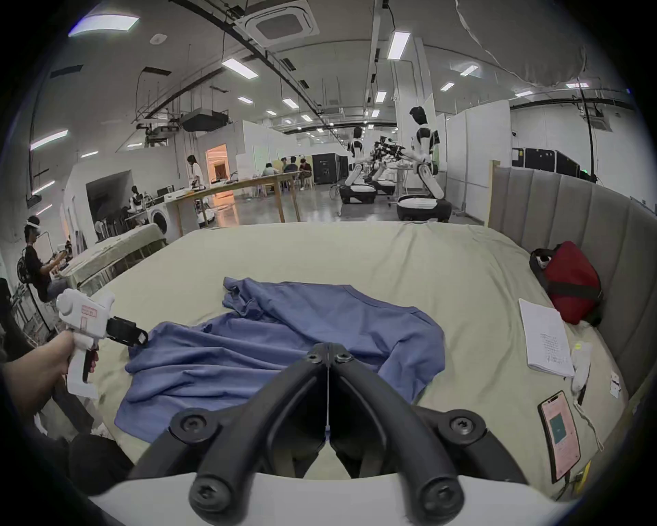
camera depth of the shirt at (283, 345) = 32 cm
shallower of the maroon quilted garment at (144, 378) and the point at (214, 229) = Maroon quilted garment not visible
